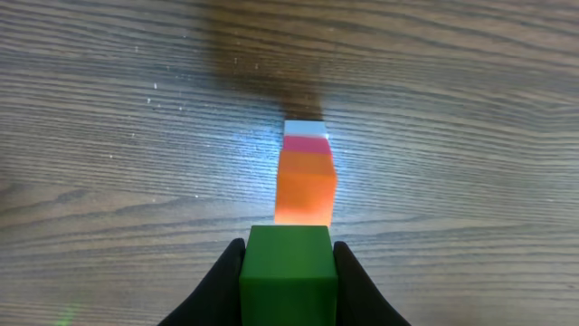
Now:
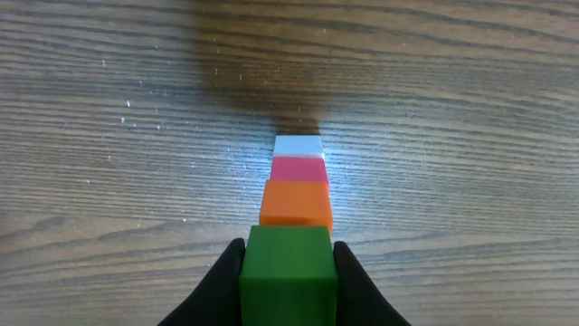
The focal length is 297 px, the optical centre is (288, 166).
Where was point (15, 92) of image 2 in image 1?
[54, 72]
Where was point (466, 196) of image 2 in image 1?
[450, 182]
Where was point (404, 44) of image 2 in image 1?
[399, 44]
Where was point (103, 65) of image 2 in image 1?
[136, 51]
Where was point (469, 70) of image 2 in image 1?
[453, 69]
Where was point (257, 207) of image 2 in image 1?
[263, 186]
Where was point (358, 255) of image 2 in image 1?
[353, 236]
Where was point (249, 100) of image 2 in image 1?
[263, 87]
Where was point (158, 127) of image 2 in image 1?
[180, 108]
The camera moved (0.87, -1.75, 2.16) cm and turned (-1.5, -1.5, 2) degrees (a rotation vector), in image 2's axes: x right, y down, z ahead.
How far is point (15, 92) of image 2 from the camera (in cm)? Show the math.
Match in image 1: (54, 72)
Lens distortion: small
Without the rotation = (54, 72) rotated by (1.5, 1.5, -2) degrees = (61, 73)
Shift in x = 61 - 15 = 46 px
Pixels from centre = 61 - 288 = -227 px
Depth = (focal length · move right - pixels from centre · move ahead) / shift = (297 · 0.87 - (-227) · 2.16) / 46 = (258.39 - (-490.32)) / 46 = 748.71 / 46 = 16.3 cm
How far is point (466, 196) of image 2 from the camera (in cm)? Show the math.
Match in image 1: (450, 182)
Lens distortion: small
Without the rotation = (450, 182) rotated by (1.5, 1.5, -2) degrees = (460, 169)
Shift in y = 169 - 196 = -27 px
Pixels from centre = 169 - 166 = 3 px
Depth = (focal length · move down - pixels from centre · move ahead) / shift = (297 · (-1.75) - 3 · 2.16) / (-27) = (-519.75 - 6.48) / (-27) = -526.23 / (-27) = 19.5 cm
